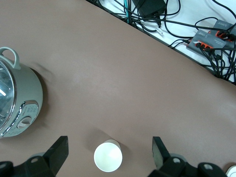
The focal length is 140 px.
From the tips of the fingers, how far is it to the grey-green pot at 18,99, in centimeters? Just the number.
32.5
